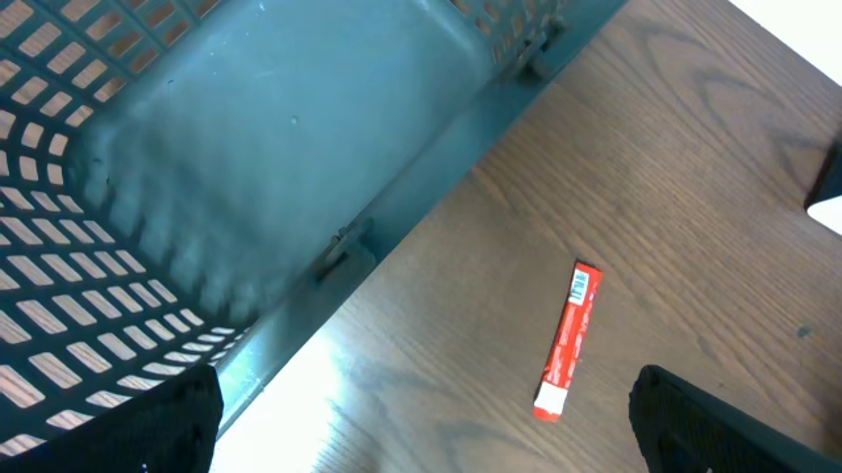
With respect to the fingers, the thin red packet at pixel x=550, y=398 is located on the right.
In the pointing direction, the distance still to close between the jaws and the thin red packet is 23.8cm.
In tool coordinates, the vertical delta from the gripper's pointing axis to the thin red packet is 25.8cm down.
